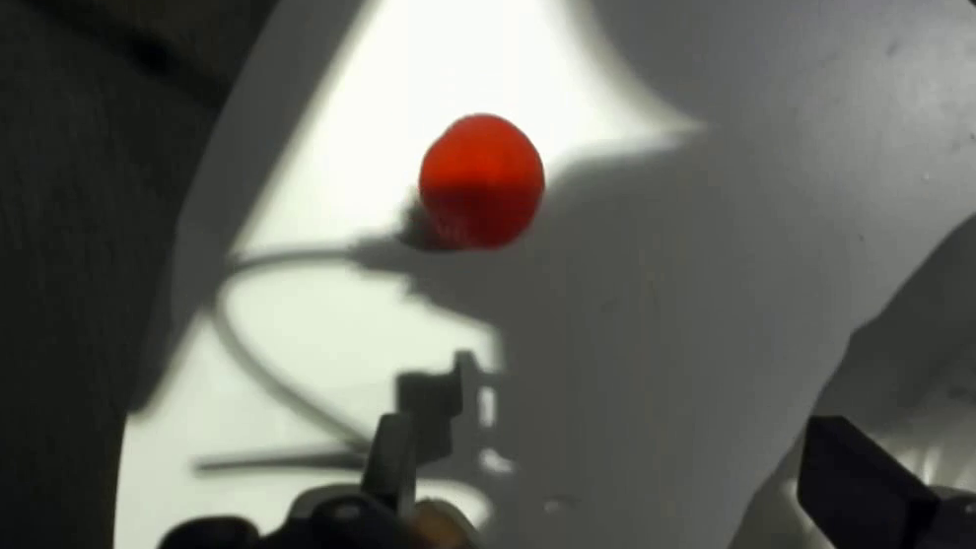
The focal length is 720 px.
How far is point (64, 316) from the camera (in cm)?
111.9
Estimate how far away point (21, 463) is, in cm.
117.9
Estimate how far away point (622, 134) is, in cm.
27.1
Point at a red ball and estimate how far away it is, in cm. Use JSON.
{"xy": [482, 176], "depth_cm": 23.0}
